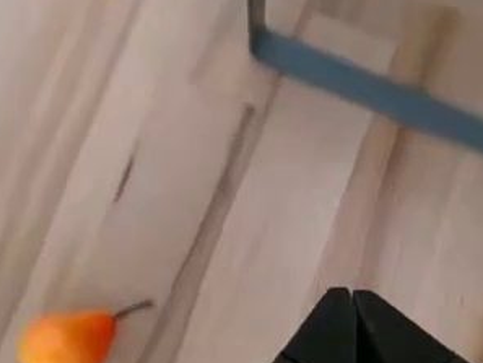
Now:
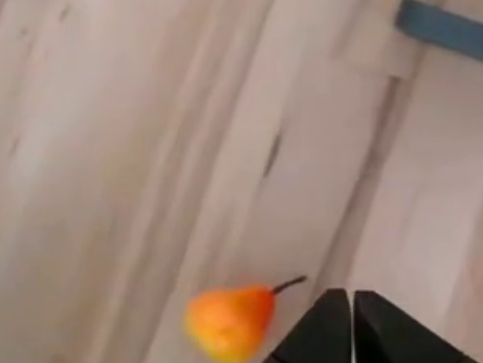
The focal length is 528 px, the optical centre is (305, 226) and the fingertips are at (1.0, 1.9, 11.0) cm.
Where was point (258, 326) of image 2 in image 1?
[99, 352]
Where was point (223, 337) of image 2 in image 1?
out of view
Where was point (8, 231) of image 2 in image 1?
out of view
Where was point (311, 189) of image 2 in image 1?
[161, 214]
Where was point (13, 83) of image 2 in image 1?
out of view
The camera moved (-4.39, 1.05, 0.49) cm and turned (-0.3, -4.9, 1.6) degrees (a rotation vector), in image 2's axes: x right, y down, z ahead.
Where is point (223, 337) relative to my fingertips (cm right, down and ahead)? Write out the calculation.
In image 1: out of view, so can't triangulate
Depth ≈ 19.5 cm
Right of the camera = (x − centre x) × depth ÷ focal length = (223 − 305) × 19.5 ÷ 528 = -3.0 cm
Down from the camera = (y − centre y) × depth ÷ focal length = (337 − 226) × 19.5 ÷ 528 = 4.1 cm
Offset = (right, down, depth) − fingertips = (-3.0, 4.1, 19.5) − (1.0, 1.9, 11.0) = (-4.0, 2.2, 8.5) cm
Between the fingers? no
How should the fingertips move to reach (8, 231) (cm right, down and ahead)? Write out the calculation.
In image 1: out of view, so can't triangulate
Depth ≈ 22.0 cm
Right of the camera = (x − centre x) × depth ÷ focal length = (8 − 305) × 22.0 ÷ 528 = -12.4 cm
Down from the camera = (y − centre y) × depth ÷ focal length = (231 − 226) × 22.0 ÷ 528 = 0.2 cm
Offset = (right, down, depth) − fingertips = (-12.4, 0.2, 22.0) − (1.0, 1.9, 11.0) = (-13.4, -1.7, 11.0) cm
Between the fingers? no
